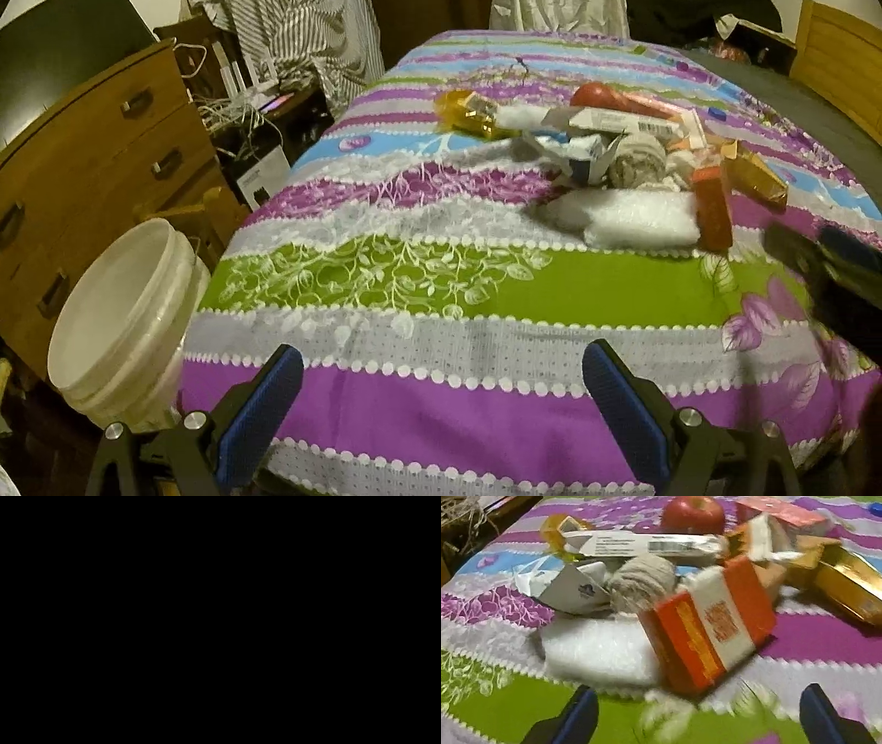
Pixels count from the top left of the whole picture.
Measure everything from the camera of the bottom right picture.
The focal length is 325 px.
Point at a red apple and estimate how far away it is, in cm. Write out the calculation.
Position in the image: (693, 513)
Edge pixels: (663, 511), (725, 514)
Apparent size = √((725 − 663)² + (514 − 511)²) = 62 px
Physical size ≈ 7.2 cm
Depth = focal length × physical size ÷ apparent size = 325 × 7.2 ÷ 62 = 37.7 cm
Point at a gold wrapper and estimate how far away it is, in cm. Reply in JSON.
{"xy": [863, 586], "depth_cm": 22.7}
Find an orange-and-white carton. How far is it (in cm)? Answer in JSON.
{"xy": [715, 628], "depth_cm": 19.9}
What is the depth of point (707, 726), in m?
0.174
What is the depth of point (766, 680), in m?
0.200
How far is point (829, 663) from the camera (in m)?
0.206
